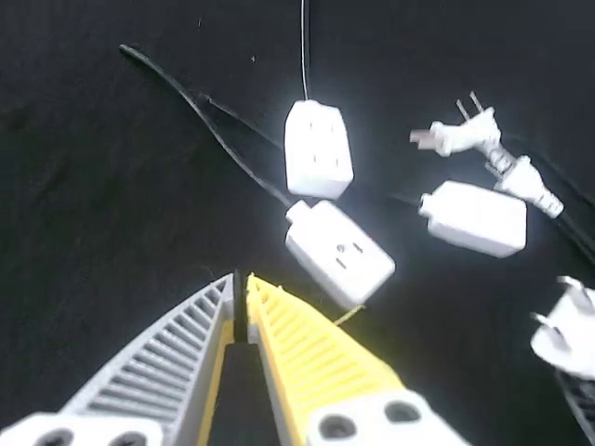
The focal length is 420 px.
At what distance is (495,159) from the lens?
10.13 inches

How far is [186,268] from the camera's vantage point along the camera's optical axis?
19.4cm

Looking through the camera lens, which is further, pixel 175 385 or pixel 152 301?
pixel 152 301

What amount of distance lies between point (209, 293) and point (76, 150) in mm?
123

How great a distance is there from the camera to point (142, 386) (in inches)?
3.27

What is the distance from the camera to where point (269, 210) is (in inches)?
8.41

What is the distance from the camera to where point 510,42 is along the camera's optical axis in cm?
30.6

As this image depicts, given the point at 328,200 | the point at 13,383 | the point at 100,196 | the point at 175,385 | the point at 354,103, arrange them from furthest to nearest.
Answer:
the point at 354,103 > the point at 328,200 > the point at 100,196 > the point at 13,383 > the point at 175,385

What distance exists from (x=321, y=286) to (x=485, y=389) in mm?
96

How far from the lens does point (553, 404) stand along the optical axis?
0.704 ft

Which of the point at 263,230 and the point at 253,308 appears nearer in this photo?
the point at 253,308

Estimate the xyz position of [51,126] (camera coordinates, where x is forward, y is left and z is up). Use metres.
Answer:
(0.201, 0.112, 0.043)

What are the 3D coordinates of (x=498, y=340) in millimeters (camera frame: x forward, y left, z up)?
(219, -109, -64)

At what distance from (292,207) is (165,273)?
2.60 inches

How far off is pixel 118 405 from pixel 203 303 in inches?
1.62

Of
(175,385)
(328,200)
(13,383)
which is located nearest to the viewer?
(175,385)

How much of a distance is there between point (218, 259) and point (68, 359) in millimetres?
72

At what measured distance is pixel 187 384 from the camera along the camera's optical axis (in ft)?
0.283

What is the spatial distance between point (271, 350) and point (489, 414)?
0.160 meters

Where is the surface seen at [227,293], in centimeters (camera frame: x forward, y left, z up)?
(12.1, 1.7, -2.2)

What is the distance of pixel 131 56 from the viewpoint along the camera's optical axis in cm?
22.5

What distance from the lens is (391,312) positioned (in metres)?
0.211

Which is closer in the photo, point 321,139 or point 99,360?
point 99,360
